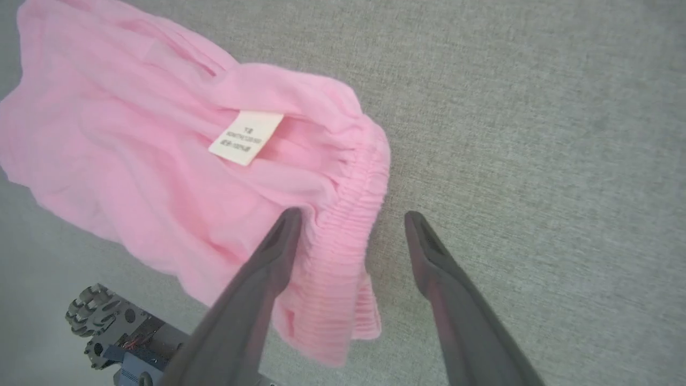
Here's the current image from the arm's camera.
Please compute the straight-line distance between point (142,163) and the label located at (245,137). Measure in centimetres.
7.6
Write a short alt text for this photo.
A robot gripper reaches toward a crumpled pink garment with a ribbed edge on a grey fabric surface.
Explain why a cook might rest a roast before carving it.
Resting helps the meat hold on to more of its juices when it is cut.
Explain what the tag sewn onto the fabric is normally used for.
It normally gives information about the item, such as its size, material or care.
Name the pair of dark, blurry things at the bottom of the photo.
Gripper fingers
